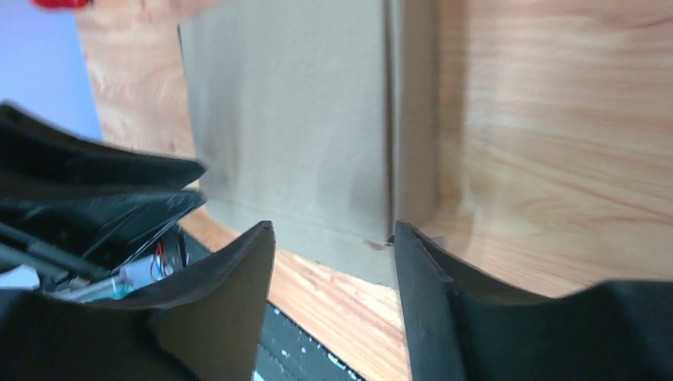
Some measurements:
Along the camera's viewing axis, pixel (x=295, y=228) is 20 cm out.
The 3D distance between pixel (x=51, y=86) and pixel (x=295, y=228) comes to 67 cm.
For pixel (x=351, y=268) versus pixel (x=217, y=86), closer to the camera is pixel (x=351, y=268).
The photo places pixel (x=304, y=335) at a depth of 31 cm.
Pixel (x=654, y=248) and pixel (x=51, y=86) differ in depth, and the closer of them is pixel (x=654, y=248).
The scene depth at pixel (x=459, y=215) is 17 cm.
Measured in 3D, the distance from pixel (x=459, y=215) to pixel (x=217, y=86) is 17 cm.
